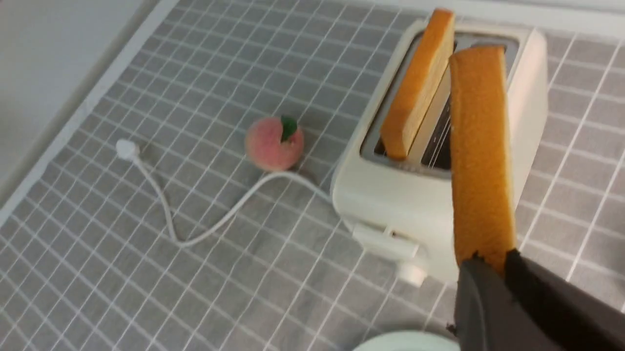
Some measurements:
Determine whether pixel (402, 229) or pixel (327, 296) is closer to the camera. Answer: Between pixel (327, 296) and pixel (402, 229), the nearer to the camera turns out to be pixel (402, 229).
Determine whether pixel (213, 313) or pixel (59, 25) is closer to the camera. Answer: Between pixel (59, 25) and pixel (213, 313), the nearer to the camera turns out to be pixel (213, 313).
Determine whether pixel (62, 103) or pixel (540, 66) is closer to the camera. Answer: Between pixel (540, 66) and pixel (62, 103), the nearer to the camera turns out to be pixel (540, 66).
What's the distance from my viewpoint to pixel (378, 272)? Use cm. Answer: The z-distance from the camera to pixel (378, 272) is 49.3 cm.
